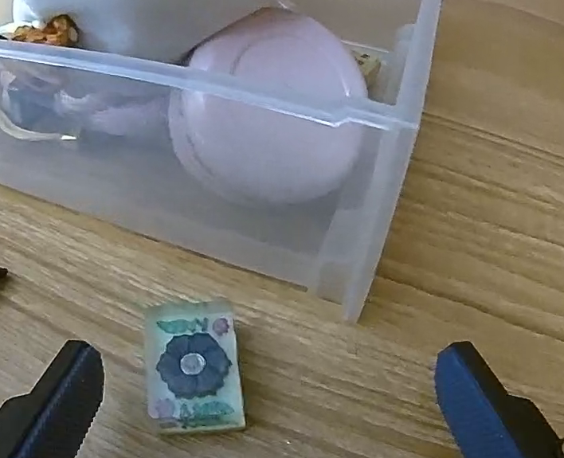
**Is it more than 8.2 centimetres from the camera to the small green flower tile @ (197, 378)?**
Yes.

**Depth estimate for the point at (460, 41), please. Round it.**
Approximately 26 centimetres.

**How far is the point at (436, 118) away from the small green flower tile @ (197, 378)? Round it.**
Approximately 16 centimetres.

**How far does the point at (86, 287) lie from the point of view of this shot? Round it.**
Approximately 15 centimetres.

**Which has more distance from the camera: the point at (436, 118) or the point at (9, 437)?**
The point at (436, 118).

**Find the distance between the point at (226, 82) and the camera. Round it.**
Approximately 10 centimetres.

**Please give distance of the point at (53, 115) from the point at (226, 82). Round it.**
Approximately 6 centimetres.

